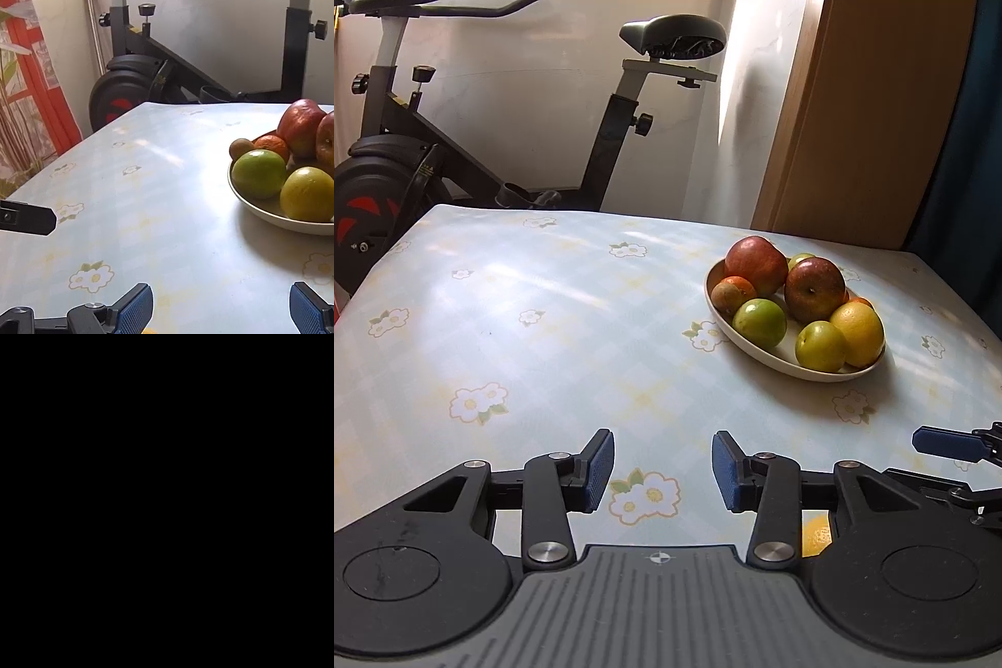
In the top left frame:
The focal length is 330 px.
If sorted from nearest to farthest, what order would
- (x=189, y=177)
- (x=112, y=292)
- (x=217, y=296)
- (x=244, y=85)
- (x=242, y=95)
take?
1. (x=217, y=296)
2. (x=112, y=292)
3. (x=189, y=177)
4. (x=242, y=95)
5. (x=244, y=85)

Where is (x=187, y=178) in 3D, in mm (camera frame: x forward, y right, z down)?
(392, 23, 13)

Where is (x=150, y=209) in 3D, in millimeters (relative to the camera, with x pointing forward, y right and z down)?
(355, -18, 44)

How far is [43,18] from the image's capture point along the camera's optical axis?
3.983 feet

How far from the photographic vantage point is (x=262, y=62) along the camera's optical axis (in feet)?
3.76

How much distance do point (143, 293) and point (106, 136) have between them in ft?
1.73

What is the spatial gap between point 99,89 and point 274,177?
3.402ft

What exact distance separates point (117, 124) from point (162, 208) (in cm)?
35.1

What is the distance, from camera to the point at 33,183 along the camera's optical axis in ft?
1.75

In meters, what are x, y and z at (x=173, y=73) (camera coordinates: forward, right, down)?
(1.034, 0.015, -0.293)

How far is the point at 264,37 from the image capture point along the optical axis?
3.586ft

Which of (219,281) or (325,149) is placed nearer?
(219,281)

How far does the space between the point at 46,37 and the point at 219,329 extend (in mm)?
1326

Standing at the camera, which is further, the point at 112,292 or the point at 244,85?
the point at 244,85

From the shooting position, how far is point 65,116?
96.9cm

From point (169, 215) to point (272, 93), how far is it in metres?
0.68

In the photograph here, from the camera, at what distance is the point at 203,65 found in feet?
4.20

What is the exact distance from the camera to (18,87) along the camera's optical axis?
0.84 m

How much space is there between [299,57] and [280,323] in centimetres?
77.0

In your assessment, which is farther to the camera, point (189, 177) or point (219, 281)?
point (189, 177)

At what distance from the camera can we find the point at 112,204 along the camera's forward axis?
1.281 ft

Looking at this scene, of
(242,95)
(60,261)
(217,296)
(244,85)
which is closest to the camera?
(217,296)

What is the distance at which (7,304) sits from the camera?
28.4 centimetres
